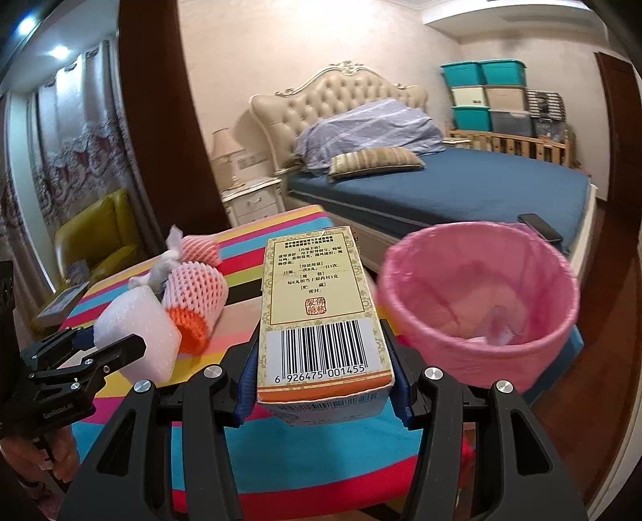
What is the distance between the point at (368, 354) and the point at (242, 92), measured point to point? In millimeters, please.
2317 mm

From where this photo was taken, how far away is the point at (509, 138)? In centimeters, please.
203.8 cm

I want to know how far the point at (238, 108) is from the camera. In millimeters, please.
1721 mm

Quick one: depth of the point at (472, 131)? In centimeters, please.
248.6 cm

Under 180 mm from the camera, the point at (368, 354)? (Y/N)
Y

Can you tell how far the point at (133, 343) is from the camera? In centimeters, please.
13.0 cm

